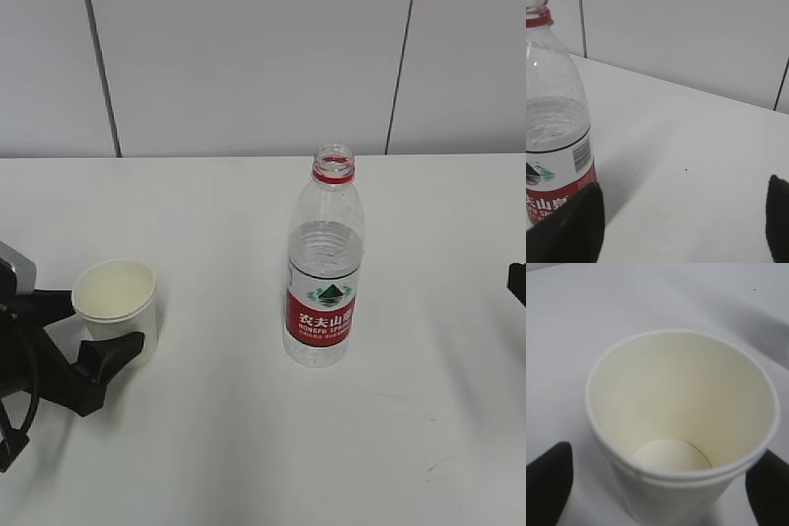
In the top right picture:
Prompt: How close are the fingertips to the bottle seen at 545,121, distance-wise, in inches? A rough figure will do.
Response: 6 inches in a straight line.

